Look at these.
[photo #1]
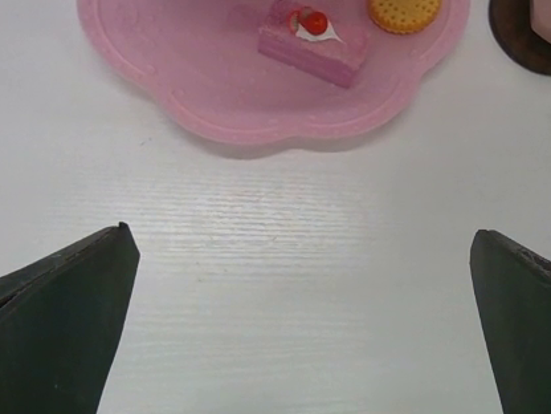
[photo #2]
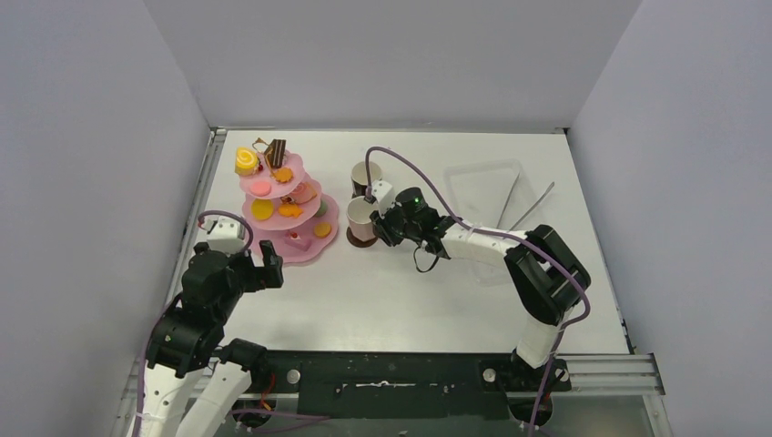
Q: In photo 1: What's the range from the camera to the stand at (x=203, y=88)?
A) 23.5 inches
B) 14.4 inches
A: B
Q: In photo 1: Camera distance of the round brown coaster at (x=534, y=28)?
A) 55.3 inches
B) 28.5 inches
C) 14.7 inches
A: C
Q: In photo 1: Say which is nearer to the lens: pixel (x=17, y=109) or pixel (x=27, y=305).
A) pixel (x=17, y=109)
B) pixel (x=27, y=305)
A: B
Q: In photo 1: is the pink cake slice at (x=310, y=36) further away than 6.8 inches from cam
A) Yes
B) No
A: A
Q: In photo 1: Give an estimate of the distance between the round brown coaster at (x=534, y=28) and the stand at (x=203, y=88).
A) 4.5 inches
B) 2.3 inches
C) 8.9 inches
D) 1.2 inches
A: C
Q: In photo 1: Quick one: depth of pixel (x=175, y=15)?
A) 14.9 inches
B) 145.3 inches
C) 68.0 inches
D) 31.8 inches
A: A
